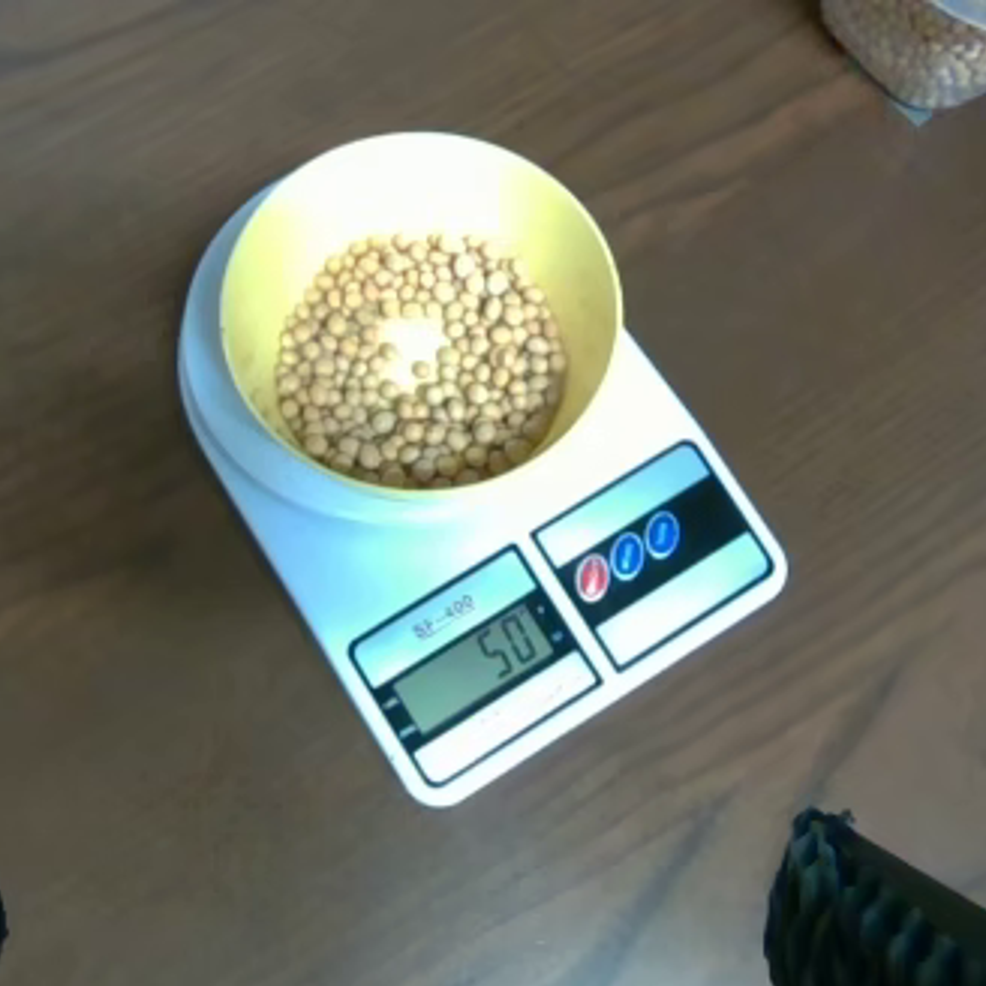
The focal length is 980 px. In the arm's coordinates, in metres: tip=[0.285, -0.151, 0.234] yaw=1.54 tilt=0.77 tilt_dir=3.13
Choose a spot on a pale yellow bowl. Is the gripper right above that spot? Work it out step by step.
Pale yellow bowl: at (422, 181)
Spot straight below the gripper: (390, 872)
Offset right in the image ≈ 0.009 m
Offset up in the image ≈ 0.211 m
Image right, in the arm's axes = (cos(yaw), sin(yaw)) = (cos(1.54), sin(1.54)) = (0.031, 1.000)
Image up, in the arm's axes = (-sin(yaw), cos(yaw)) = (-1.000, 0.031)
Move = offset right · image right + offset up · image up = 0.009 · (0.031, 1.000) + 0.211 · (-1.000, 0.031) = (-0.211, 0.016) m
New position = tip + move = (0.285, -0.151) + (-0.211, 0.016) = (0.074, -0.135) m
Length of the move = √((-0.211)² + 0.016²) = 0.212 m
Lined up (within 0.02 m)? 0.212 ≥ 0.02, so no
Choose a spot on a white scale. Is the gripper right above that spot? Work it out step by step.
White scale: at (494, 611)
Spot straight below the gripper: (390, 872)
Offset right in the image ≈ 0.034 m
Offset up in the image ≈ 0.083 m
Image right, in the arm's axes = (cos(yaw), sin(yaw)) = (cos(1.54), sin(1.54)) = (0.031, 1.000)
Image up, in the arm's axes = (-sin(yaw), cos(yaw)) = (-1.000, 0.031)
Move = offset right · image right + offset up · image up = 0.034 · (0.031, 1.000) + 0.083 · (-1.000, 0.031) = (-0.082, 0.037) m
New position = tip + move = (0.285, -0.151) + (-0.082, 0.037) = (0.203, -0.114) m
Length of the move = √((-0.082)² + 0.037²) = 0.090 m
Lined up (within 0.02 m)? 0.090 ≥ 0.02, so no
